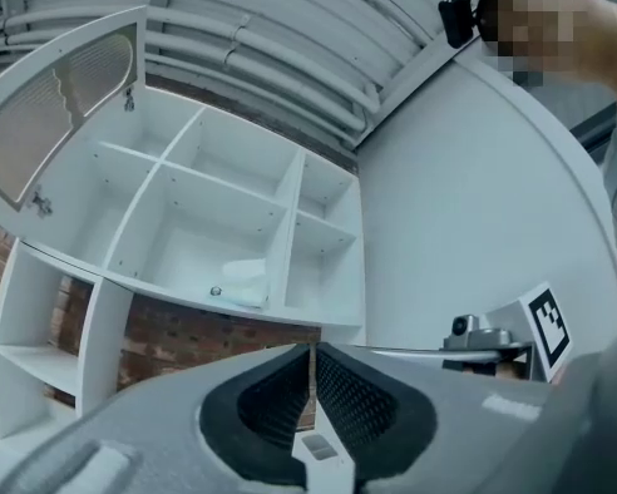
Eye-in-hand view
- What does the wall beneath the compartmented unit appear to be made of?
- The wall appears to be made of reddish-brown brick.
- Which has the larger depth value, the spot at (x=455, y=362) or the spot at (x=306, y=255)?
- The more distant is the spot at (x=306, y=255).
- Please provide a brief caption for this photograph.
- Gripper view of an open wall cabinet
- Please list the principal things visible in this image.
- White cabinet, open door, ceiling pipes, brick wall, black-and-white marker, gripper jaws
- The point at (x=242, y=286) and the spot at (x=270, y=156): which one is nearer to the camera?
- Looks like the point at (x=242, y=286).
- What distance is the spot at (x=257, y=251) from the camera at, in cm?
- Depth: 74.4 cm.
